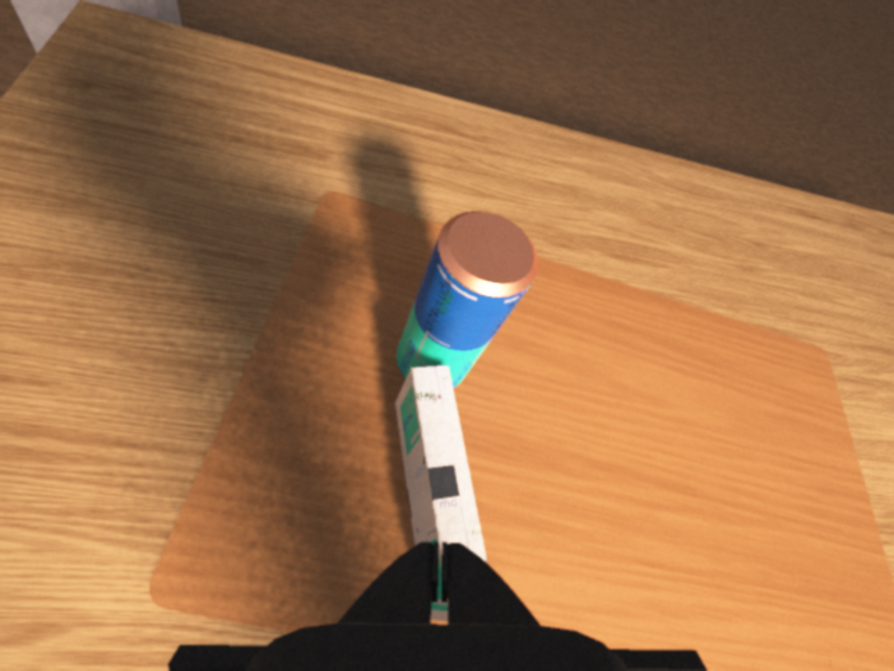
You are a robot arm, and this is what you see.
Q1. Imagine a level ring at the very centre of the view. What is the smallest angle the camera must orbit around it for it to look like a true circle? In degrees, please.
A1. 32

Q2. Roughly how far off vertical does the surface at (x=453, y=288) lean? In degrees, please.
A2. 0

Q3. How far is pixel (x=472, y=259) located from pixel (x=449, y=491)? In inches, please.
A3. 4.7

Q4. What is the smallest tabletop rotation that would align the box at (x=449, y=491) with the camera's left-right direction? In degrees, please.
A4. 79

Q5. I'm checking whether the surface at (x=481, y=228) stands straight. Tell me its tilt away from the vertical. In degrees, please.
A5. 90

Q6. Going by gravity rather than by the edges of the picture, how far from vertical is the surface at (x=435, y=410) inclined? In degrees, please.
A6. 90

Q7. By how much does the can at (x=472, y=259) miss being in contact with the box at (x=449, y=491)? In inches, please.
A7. 0.2

